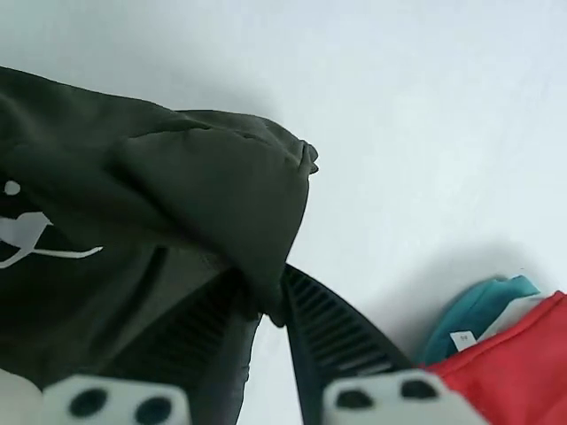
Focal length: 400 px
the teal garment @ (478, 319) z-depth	0.27 metres
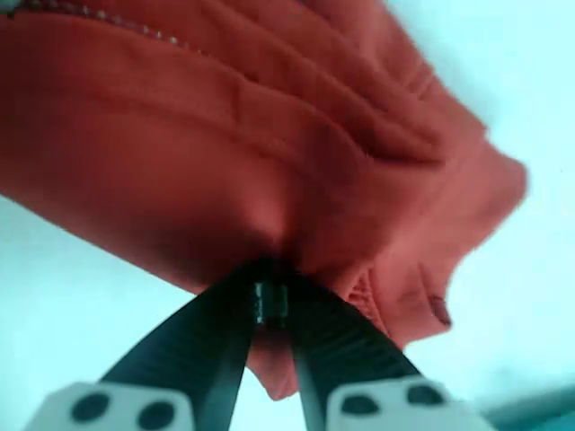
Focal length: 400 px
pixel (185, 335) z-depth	0.10 metres
